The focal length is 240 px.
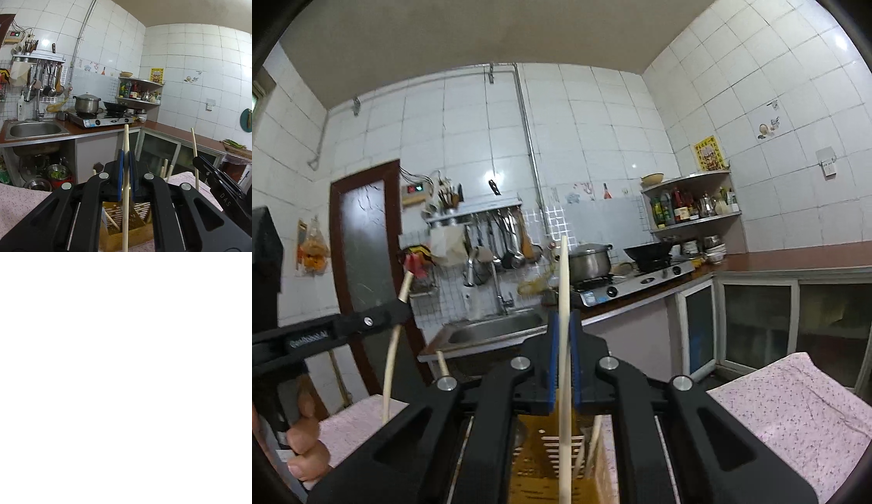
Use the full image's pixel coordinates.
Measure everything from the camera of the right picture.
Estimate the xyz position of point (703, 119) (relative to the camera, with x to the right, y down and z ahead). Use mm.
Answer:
(1155, -1098, 1467)

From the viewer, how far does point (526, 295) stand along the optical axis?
139.9cm

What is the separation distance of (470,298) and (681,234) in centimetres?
158.1

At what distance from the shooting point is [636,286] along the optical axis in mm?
1090

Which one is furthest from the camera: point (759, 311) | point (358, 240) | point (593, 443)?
point (358, 240)

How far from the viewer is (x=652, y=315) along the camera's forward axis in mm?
1109

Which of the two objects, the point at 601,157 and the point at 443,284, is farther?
the point at 601,157

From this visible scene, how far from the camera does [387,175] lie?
122.6cm

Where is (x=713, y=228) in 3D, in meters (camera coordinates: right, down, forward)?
(1.221, -0.215, 1.657)

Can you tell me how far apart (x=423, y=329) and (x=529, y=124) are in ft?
5.137

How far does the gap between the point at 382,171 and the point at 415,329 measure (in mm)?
1084

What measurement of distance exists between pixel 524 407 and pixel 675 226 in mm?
1718

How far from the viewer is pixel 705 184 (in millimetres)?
1551

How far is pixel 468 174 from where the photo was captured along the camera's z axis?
1.394m

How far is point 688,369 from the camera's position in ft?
3.613

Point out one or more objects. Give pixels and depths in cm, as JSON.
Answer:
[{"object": "brown door", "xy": [360, 272], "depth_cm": 116.0}]

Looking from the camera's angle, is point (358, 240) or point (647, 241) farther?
point (647, 241)

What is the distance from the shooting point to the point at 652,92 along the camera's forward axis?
74.53 inches
